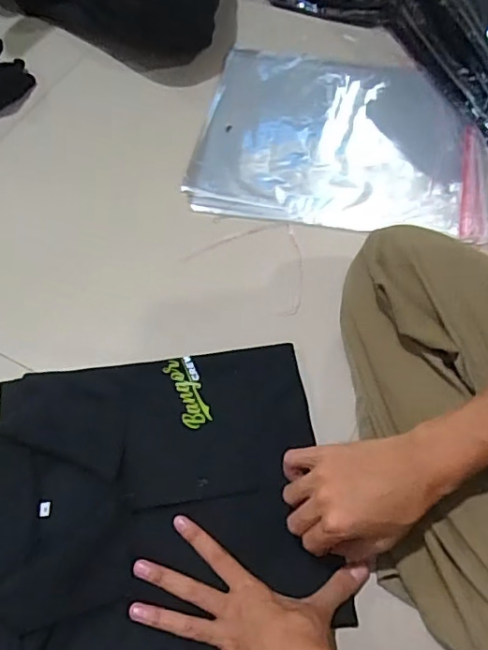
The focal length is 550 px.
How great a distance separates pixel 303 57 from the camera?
2.776ft

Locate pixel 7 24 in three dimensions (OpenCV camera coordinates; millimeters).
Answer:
(-389, -492, 901)

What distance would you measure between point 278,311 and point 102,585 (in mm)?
336

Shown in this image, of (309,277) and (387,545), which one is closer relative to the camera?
(387,545)

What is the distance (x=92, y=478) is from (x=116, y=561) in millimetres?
79

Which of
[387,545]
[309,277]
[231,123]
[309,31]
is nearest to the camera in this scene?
[387,545]

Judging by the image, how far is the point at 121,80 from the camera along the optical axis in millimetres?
834

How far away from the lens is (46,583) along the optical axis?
0.48m

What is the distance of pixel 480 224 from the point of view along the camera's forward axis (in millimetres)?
686

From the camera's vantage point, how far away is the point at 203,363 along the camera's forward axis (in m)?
0.59

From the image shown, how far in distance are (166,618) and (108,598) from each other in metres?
0.05

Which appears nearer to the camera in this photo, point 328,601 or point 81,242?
point 328,601

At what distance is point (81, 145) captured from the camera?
2.624 feet

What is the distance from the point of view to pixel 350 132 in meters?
0.78

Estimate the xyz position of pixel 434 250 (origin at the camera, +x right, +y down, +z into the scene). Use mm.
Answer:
(178, -70, 523)

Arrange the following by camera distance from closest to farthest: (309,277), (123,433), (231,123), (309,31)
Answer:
(123,433) → (309,277) → (231,123) → (309,31)

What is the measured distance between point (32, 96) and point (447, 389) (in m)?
0.71

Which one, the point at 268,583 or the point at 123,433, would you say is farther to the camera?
the point at 123,433

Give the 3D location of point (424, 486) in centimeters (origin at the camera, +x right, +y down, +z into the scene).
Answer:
(13.9, 12.5, 42.7)

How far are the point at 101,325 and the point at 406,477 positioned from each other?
1.222 ft

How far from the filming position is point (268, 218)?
2.286ft

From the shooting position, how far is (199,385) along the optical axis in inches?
22.74

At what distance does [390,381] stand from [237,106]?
0.48 m
